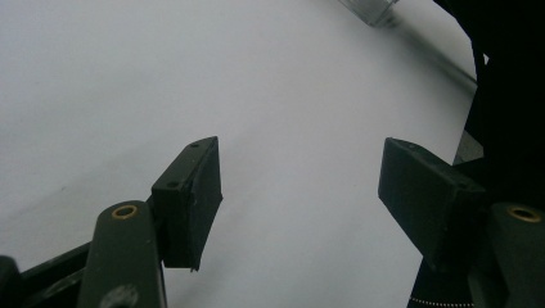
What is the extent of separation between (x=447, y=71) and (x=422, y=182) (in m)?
0.360

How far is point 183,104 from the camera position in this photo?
185mm

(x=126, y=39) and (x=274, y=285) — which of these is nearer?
(x=274, y=285)

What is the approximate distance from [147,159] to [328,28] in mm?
241

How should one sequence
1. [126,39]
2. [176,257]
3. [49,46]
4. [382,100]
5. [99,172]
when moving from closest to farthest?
1. [176,257]
2. [99,172]
3. [49,46]
4. [126,39]
5. [382,100]

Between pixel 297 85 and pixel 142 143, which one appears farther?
pixel 297 85

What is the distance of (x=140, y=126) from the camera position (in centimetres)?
16.6

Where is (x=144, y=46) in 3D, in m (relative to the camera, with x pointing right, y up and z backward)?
(-0.090, 0.076, -0.196)

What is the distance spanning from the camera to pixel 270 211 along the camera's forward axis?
0.172 meters

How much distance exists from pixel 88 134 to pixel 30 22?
0.287ft

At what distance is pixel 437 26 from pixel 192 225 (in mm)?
502

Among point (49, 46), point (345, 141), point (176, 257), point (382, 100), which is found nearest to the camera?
point (176, 257)

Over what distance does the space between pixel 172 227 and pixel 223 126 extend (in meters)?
0.124

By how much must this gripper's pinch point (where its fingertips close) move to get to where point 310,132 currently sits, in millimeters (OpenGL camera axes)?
(20, 19, -106)

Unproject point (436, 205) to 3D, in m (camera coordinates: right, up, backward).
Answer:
(0.046, -0.014, -0.077)

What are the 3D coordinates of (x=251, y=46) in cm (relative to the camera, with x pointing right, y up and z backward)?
(-1.8, 9.3, -24.0)

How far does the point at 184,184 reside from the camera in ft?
0.236

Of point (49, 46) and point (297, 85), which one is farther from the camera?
point (297, 85)

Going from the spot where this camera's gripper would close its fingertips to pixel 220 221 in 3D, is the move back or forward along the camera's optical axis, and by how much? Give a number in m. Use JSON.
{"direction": "forward", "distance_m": 0.046}

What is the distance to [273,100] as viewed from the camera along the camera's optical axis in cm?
21.9

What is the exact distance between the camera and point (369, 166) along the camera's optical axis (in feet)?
0.741

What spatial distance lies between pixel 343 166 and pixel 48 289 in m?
0.189

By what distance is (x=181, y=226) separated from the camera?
0.235 feet

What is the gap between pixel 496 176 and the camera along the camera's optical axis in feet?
0.964

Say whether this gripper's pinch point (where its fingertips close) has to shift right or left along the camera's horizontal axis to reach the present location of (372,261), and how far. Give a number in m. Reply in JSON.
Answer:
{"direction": "right", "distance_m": 0.056}

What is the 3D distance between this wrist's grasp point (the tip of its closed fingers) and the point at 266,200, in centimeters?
7.0

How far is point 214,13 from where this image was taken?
24.2cm
